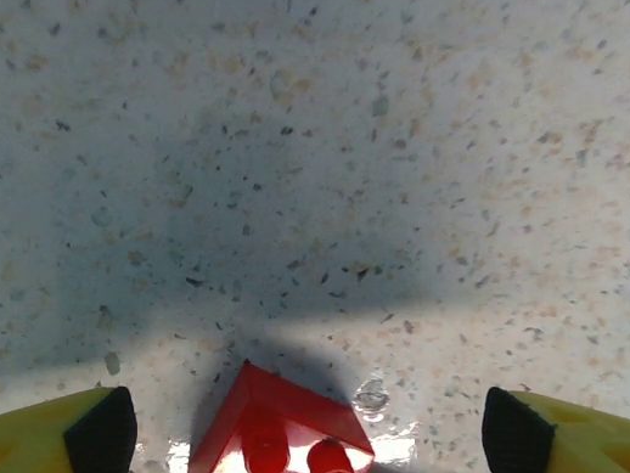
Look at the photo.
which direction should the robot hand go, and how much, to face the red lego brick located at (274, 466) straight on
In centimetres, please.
0.7 centimetres to the left and 1.2 centimetres down.
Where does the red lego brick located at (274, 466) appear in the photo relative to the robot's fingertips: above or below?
Below.
